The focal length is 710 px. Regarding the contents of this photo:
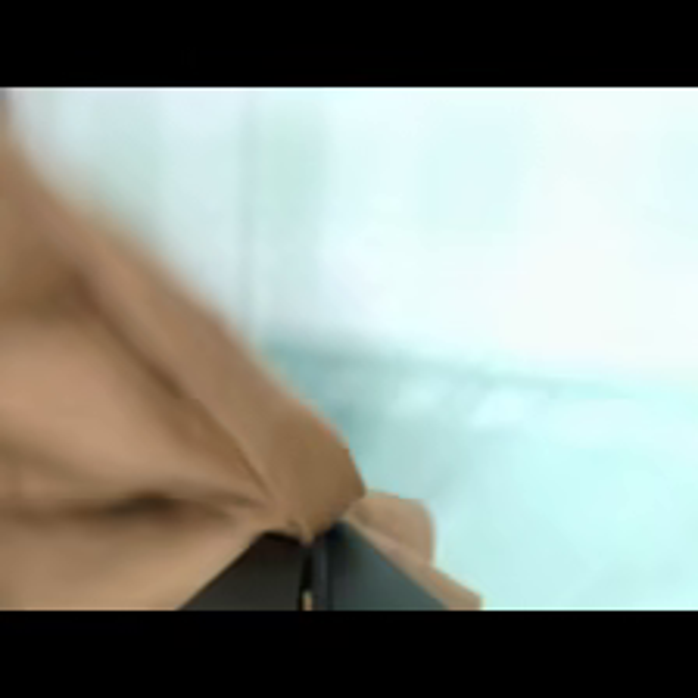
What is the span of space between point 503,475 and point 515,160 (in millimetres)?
125

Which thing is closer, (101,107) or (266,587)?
(266,587)

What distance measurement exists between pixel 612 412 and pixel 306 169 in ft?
0.51

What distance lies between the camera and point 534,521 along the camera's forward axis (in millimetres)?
295

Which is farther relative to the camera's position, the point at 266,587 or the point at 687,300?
the point at 687,300

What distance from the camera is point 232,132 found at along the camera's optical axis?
0.31m

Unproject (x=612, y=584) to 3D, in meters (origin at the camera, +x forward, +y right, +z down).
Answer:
(0.287, 0.124, 0.079)

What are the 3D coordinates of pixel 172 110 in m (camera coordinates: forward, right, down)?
(0.316, -0.058, -0.123)

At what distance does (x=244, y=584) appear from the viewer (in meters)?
0.14

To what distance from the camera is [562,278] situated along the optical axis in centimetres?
26.9

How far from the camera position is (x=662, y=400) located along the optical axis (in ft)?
0.87

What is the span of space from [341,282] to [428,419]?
70 mm

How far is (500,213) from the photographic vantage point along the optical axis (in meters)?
0.27

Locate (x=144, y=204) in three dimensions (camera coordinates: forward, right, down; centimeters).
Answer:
(33.6, -7.4, -8.7)

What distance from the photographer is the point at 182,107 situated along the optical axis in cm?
31.4

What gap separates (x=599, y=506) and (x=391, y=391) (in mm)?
95

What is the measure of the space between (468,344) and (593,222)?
0.06 meters

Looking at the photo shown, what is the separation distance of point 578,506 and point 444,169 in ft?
0.47

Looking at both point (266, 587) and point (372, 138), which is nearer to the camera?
point (266, 587)

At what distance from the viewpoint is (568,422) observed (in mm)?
281

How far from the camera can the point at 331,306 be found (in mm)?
311
